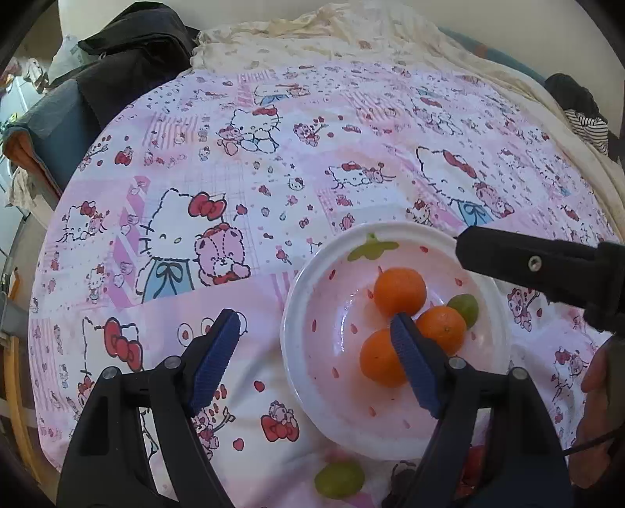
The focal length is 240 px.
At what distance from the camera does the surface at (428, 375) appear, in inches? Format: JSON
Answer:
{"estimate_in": 2.7}
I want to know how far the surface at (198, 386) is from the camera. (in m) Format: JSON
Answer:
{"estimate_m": 0.064}
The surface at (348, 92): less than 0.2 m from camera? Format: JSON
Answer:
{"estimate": false}
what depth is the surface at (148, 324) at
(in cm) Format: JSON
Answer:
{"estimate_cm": 15.0}
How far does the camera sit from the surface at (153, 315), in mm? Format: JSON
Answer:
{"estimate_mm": 154}
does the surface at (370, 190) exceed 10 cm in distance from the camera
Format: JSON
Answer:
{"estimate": true}
